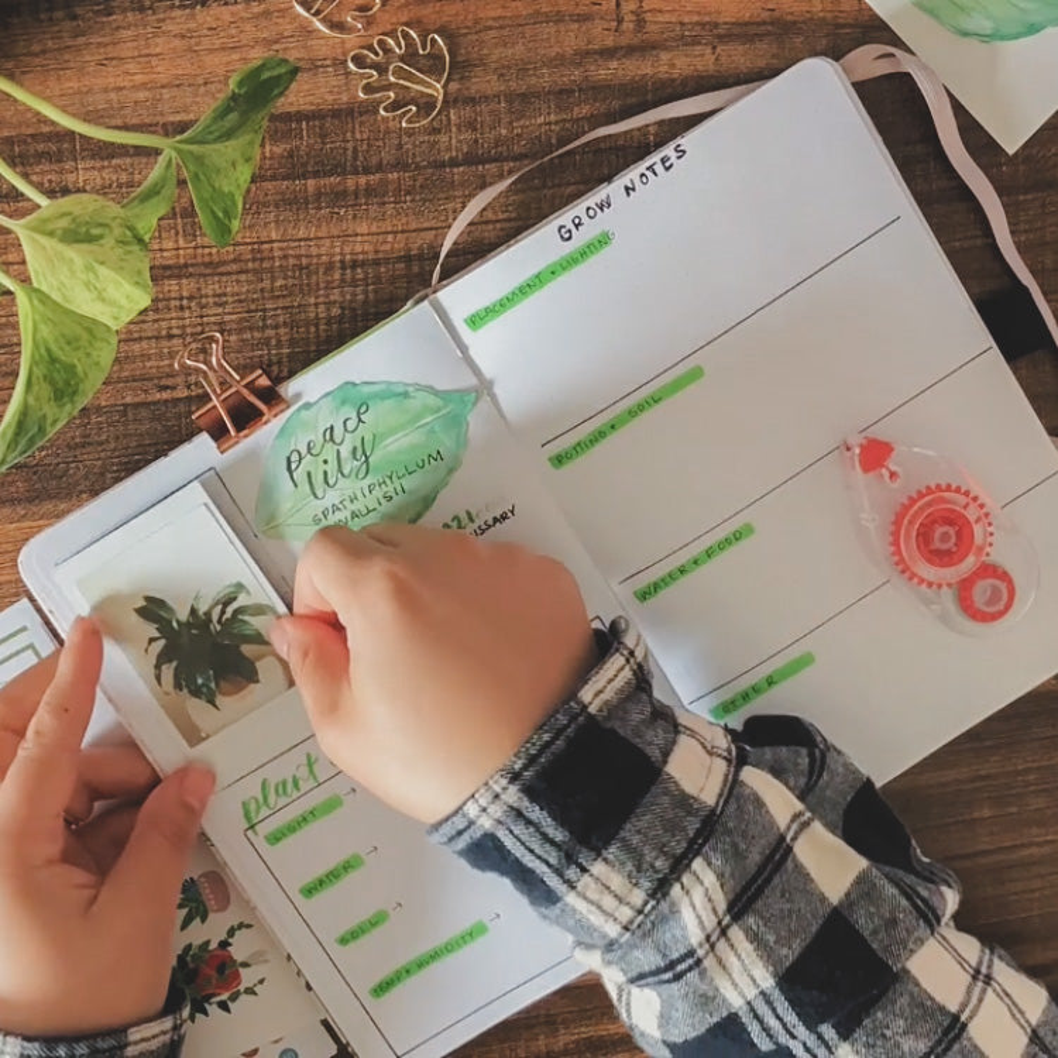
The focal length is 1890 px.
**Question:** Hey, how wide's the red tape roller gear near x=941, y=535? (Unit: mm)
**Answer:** 34 mm

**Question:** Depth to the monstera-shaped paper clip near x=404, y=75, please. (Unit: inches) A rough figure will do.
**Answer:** 23 in

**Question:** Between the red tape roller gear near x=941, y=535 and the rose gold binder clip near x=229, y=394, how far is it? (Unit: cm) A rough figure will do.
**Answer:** 23 cm

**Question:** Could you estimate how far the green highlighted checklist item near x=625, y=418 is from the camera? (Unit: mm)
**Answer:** 589 mm

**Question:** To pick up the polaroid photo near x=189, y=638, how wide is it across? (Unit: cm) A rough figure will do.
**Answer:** 6 cm

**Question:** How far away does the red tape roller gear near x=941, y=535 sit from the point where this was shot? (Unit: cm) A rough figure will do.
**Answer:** 60 cm

